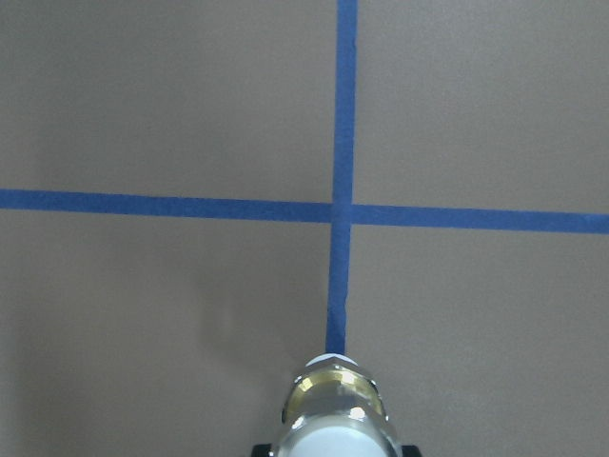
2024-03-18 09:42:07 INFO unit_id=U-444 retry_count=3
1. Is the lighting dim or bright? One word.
Dim
2. depth from camera for the point at (x=465, y=176)
I need it in cm.
22.0
3. Which is closer: the spot at (x=333, y=401), the point at (x=128, y=366)?
spot at (x=333, y=401)
4. The point at (x=598, y=417): less than 9.6 centimeters from camera? Return a boolean.
false
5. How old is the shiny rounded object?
I can't tell its age from the photo.
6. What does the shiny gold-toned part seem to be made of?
It seems to be made of metal, perhaps brass.
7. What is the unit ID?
It's U-444.
